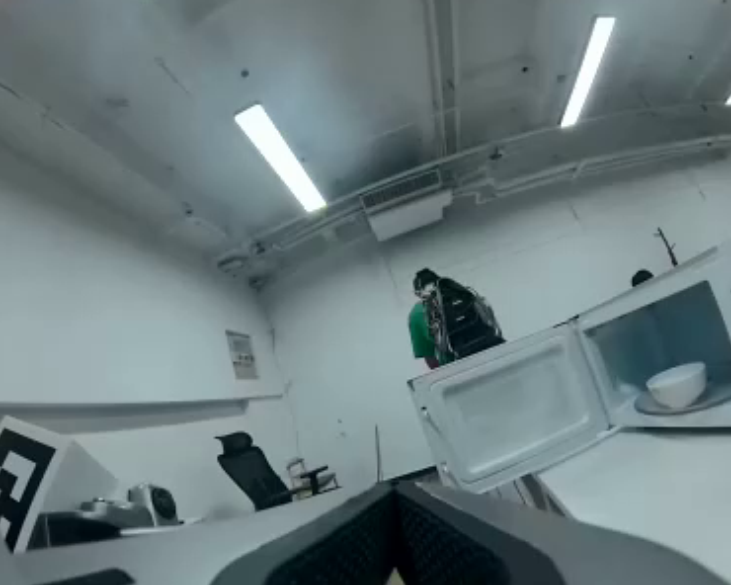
Which has the larger depth value, the spot at pixel <168, 244> or the spot at pixel <603, 180>?
Answer: the spot at pixel <603, 180>
Which is farther away in this picture, the spot at pixel <633, 123> or the spot at pixel <643, 455>?
Answer: the spot at pixel <633, 123>
For this photo, is the spot at pixel <368, 370> or the spot at pixel <321, 141> closer to the camera?
Answer: the spot at pixel <321, 141>
What's the camera's distance to the spot at pixel <157, 366>? Roughly is fine.
Answer: around 2.1 meters
Work out how far the spot at pixel <157, 366> is from the spot at pixel <321, 141>. Roughly is fine.
Answer: around 2.5 meters
What is the direct line distance between the spot at pixel <643, 455> and the spot at pixel <168, 244>? Roughly is fine.
Answer: around 3.6 meters
